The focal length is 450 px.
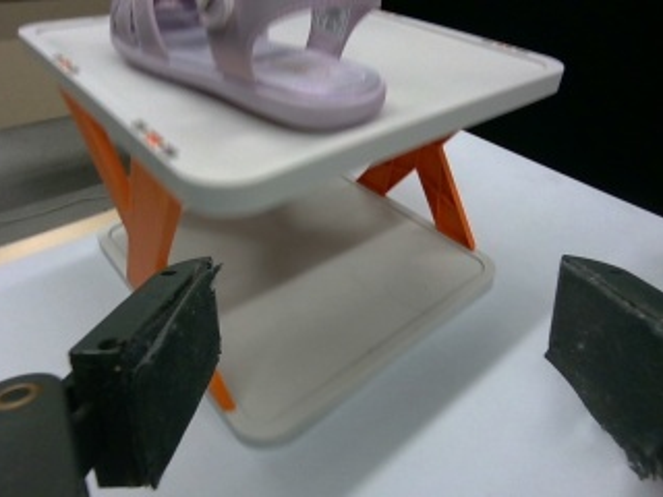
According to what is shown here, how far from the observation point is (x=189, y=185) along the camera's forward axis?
0.497 feet

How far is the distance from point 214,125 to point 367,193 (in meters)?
0.280

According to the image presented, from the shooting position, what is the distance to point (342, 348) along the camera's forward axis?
29.9cm

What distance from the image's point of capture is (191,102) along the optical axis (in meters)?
0.204

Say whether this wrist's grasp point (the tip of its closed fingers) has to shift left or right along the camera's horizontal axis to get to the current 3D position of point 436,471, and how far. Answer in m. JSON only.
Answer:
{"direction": "right", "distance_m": 0.044}

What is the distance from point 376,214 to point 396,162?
52mm

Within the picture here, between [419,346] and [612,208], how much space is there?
0.991 feet

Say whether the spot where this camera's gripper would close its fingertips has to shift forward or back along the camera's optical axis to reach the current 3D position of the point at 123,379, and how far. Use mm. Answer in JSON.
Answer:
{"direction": "back", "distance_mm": 50}

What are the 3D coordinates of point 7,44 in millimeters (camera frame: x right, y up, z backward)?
(-889, 561, -1265)

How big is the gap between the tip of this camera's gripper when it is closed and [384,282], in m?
0.240

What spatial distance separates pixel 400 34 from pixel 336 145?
0.193 metres

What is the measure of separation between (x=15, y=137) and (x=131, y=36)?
2324 millimetres

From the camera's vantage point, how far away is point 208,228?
15.73 inches

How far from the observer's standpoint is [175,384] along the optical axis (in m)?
0.075

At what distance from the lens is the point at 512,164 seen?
533 mm

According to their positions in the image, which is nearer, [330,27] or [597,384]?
[597,384]

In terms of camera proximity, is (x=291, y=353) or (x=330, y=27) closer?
(x=330, y=27)

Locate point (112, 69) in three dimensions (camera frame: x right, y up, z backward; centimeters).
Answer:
(-11.3, 9.3, -23.7)

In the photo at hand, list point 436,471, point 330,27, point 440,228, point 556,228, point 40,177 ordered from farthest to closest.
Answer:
point 40,177
point 556,228
point 440,228
point 436,471
point 330,27

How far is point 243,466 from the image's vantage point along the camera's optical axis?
24.5cm

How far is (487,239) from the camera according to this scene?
414mm

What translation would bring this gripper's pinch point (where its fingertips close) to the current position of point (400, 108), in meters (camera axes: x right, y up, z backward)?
(0.017, 0.071, -0.090)

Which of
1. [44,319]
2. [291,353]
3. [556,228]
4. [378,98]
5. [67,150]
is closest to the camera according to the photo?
[378,98]

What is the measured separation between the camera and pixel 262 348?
0.298 m

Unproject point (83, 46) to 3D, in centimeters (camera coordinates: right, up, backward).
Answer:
(-14.6, 11.9, -26.9)

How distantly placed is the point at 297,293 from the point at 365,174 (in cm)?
16.8

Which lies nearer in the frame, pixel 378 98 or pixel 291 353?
pixel 378 98
